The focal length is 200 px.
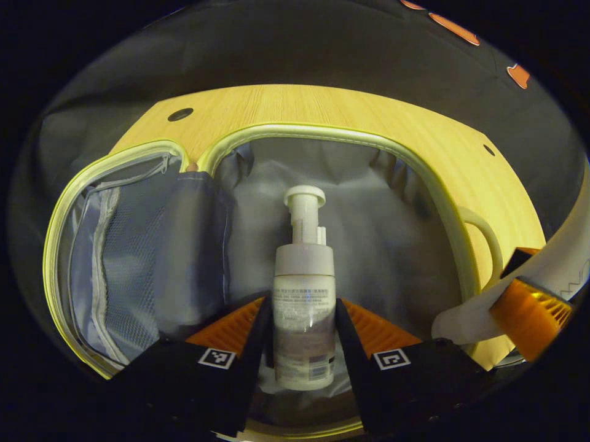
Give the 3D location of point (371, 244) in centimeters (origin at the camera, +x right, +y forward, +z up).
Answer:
(8.3, 20.1, -2.9)

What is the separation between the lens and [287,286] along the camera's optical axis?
0.406 ft

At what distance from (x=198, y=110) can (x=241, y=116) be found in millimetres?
128

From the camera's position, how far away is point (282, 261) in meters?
0.135

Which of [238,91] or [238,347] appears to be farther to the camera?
[238,91]

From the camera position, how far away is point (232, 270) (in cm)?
17.9

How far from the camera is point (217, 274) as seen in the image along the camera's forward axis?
0.528 feet

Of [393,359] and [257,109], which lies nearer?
[393,359]

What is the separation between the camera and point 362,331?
92 millimetres

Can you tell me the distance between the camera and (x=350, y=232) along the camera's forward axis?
0.684 ft

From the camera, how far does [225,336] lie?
0.086m

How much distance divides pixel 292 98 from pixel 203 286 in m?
0.442

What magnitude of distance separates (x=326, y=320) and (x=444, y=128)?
0.612 meters

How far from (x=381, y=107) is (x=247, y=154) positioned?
1.282 feet

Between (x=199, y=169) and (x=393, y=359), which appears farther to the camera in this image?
(x=199, y=169)

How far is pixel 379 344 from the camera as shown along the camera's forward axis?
0.075 metres

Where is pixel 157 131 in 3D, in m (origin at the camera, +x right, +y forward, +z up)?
(-0.316, 0.320, 0.232)
